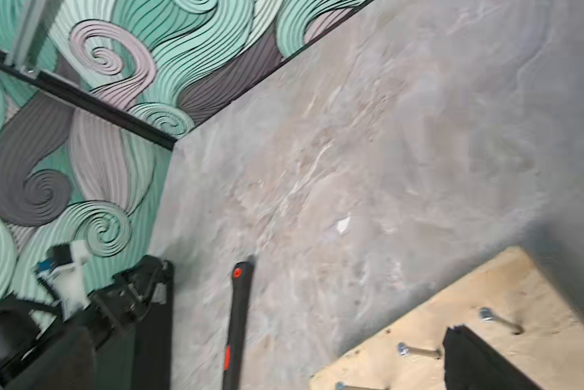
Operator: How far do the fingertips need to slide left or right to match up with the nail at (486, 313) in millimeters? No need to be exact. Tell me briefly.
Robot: 142 millimeters to the right, more or less.
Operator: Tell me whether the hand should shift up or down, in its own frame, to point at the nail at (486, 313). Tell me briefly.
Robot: Go down.
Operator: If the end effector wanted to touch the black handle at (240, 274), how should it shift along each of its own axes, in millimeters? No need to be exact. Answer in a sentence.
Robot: The gripper should go 31 millimeters to the left, 267 millimeters down and 292 millimeters forward.
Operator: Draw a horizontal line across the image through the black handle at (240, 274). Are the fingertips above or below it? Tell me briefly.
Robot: The fingertips appear below the black handle at (240, 274) in the image.
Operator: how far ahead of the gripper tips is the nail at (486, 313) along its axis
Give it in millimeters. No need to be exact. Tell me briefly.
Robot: Roughly 94 millimeters ahead of the tips.
